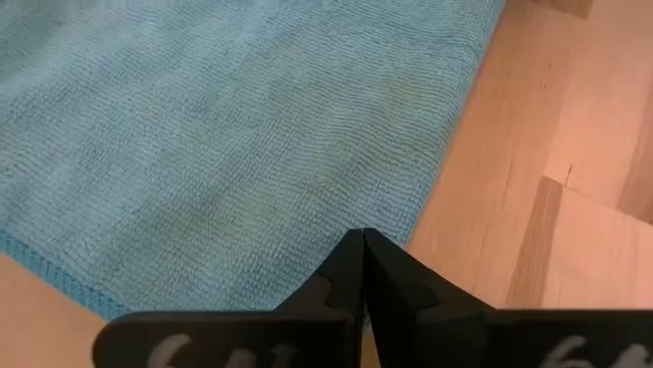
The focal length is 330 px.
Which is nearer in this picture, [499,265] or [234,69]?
[499,265]

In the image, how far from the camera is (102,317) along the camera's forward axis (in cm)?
9.2

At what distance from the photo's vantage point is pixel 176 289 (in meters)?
0.097

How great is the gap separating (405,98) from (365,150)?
0.027 meters

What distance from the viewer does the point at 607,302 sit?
9.9cm

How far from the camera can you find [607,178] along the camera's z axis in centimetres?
11.5

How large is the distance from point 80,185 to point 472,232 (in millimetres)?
129

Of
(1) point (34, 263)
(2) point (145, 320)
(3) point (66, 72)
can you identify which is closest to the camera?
(2) point (145, 320)

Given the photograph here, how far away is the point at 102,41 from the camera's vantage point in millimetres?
130

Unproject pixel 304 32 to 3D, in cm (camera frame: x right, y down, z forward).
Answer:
(-1.0, -6.2, 13.3)

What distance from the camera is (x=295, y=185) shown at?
0.110m

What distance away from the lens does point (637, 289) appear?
0.101 m

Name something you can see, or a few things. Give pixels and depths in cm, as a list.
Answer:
- blue towel (236, 134): 11.7 cm

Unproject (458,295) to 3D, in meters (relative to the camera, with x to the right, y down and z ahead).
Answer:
(0.025, 0.021, 0.063)

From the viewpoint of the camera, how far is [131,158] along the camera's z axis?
0.111 m

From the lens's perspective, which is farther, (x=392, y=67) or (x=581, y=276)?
(x=392, y=67)

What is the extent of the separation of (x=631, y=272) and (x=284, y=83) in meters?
0.132

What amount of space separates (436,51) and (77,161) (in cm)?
13.7
